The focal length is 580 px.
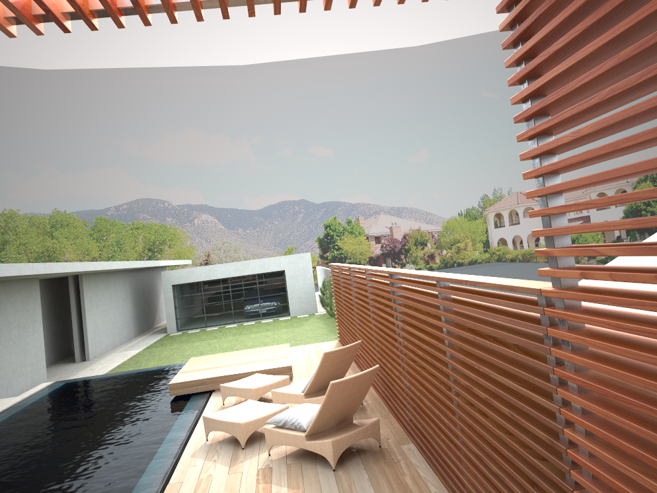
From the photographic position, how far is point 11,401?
11.3m

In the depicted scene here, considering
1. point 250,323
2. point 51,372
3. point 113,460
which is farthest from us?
point 250,323

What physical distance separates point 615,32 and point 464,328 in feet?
8.16

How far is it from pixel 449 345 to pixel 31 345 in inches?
580

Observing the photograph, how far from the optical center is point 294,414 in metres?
6.13

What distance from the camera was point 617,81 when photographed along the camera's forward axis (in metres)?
2.00

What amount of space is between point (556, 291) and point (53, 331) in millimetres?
21961

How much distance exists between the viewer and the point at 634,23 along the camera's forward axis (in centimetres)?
166

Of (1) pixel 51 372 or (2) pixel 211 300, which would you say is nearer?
(1) pixel 51 372

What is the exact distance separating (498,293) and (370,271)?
15.3 ft

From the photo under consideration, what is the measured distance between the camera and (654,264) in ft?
41.4

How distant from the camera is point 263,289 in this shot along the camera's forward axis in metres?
27.2

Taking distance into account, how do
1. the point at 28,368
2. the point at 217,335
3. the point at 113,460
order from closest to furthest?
the point at 113,460, the point at 28,368, the point at 217,335

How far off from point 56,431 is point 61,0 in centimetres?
775

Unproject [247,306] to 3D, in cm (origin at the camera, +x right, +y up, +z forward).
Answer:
(-370, -274, 2708)

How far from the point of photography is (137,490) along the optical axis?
19.1 ft

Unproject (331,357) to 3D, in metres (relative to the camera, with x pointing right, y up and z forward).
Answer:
(0.04, -1.36, 7.34)

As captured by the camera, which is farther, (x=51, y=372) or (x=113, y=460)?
(x=51, y=372)

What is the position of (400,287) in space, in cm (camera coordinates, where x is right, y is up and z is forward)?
(72, -41, 590)

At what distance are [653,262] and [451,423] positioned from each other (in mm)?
10335

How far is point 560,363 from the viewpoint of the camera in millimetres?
2630

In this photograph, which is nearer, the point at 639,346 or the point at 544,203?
the point at 639,346

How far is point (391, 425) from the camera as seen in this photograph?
6.73m
